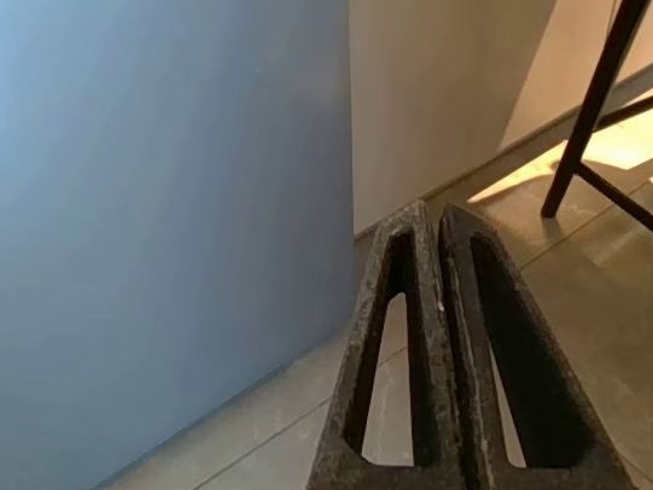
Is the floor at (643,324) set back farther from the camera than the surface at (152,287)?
yep
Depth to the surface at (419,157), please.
Depth: 118.7 cm.
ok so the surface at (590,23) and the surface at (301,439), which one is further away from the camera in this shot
The surface at (590,23) is the farther one.
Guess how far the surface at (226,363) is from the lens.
103.0 cm, roughly.
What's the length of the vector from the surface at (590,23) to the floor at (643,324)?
I get 50.9 cm.
